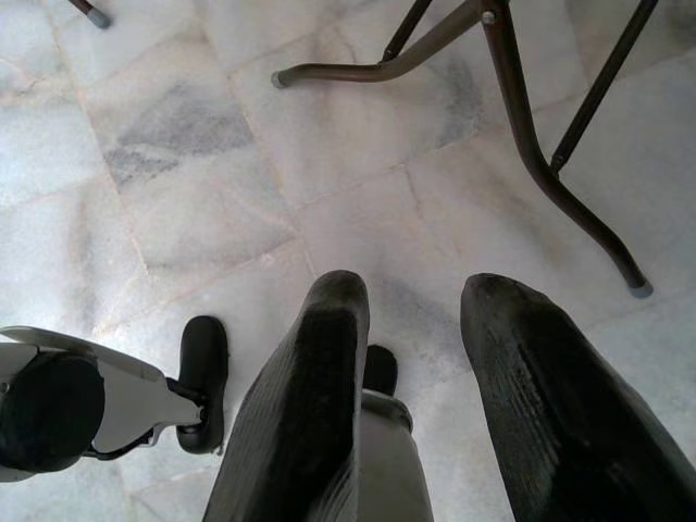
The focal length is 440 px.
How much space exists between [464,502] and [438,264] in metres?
0.335

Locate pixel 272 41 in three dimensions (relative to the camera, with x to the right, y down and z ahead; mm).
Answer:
(-130, -372, 763)

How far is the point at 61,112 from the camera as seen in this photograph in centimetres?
78.9

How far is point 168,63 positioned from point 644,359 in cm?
89.8

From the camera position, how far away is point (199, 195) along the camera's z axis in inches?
28.44

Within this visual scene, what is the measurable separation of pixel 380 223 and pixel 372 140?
13.8 centimetres

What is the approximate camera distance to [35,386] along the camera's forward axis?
0.304 m

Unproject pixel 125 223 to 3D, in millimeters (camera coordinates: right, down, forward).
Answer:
(-369, -54, 730)

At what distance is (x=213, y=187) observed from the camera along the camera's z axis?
0.722 meters

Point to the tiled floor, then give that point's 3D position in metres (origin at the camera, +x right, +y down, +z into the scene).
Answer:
(197, 163), at (-0.250, -0.154, 0.734)

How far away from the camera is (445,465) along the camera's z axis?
2.029 feet

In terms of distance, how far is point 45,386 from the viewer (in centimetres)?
31.0

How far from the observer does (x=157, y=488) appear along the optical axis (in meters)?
0.650

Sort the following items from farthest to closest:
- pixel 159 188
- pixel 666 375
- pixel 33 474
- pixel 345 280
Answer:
pixel 159 188 → pixel 666 375 → pixel 33 474 → pixel 345 280

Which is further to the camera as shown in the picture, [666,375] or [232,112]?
[232,112]

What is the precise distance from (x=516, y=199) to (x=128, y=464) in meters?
0.710

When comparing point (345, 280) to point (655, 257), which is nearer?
point (345, 280)

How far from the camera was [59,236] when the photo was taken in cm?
74.2
